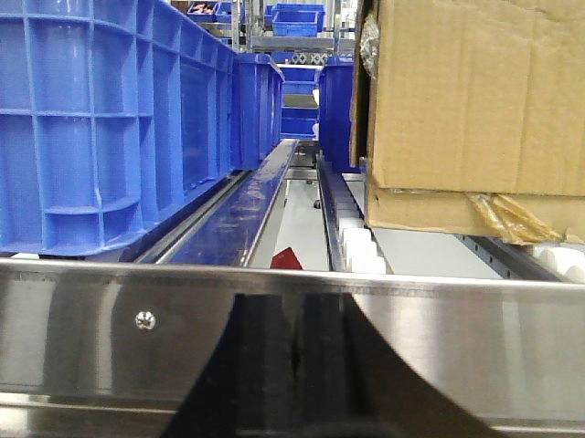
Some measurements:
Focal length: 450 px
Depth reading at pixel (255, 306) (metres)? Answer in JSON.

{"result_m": 0.103}

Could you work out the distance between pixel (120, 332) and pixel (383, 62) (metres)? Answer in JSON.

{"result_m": 0.248}

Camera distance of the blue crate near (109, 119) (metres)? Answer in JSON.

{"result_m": 0.270}

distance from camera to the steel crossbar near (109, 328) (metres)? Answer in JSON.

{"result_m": 0.200}

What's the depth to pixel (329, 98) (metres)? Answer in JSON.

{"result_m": 0.745}

